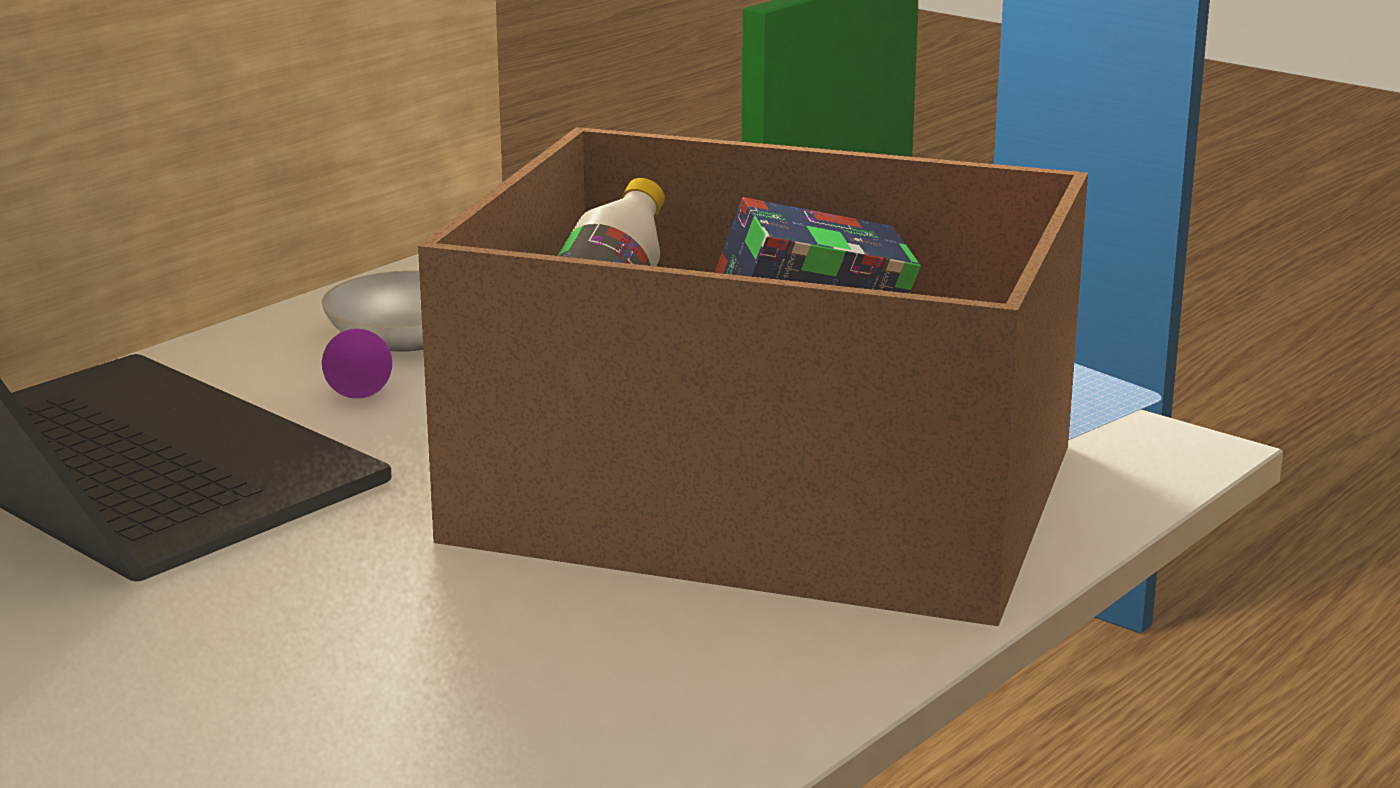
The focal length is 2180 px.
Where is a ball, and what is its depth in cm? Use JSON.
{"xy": [357, 363], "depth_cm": 173.5}
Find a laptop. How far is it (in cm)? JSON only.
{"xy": [162, 465], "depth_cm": 161.8}
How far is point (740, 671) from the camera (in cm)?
136.6
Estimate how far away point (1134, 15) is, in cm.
292.4
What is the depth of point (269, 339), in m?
1.89
